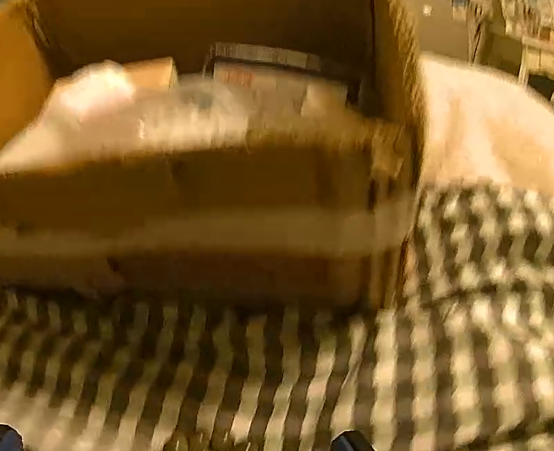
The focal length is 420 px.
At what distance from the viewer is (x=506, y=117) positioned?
306mm

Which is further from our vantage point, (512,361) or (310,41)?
(310,41)

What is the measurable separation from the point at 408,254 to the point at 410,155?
12.7 centimetres

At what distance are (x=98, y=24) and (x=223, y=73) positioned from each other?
4.55 inches

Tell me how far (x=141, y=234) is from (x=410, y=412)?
13.7 cm

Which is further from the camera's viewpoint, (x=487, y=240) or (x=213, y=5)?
(x=213, y=5)

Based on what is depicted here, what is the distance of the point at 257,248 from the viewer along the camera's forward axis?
16.7 cm

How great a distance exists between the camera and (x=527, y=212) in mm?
223

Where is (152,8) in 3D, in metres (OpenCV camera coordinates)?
(-0.082, -0.169, 0.284)

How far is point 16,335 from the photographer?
0.212 metres

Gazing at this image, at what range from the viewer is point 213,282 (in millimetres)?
195

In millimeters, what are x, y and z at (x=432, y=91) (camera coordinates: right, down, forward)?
(141, -122, 347)

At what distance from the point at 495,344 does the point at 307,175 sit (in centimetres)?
12.2

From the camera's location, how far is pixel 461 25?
1430 mm

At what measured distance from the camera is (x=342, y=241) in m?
0.160

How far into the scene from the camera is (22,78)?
25.2 cm

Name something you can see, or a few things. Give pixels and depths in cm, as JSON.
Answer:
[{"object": "checked cloth", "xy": [522, 376], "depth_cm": 15.5}, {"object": "cardboard box", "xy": [178, 128], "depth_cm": 18.4}]
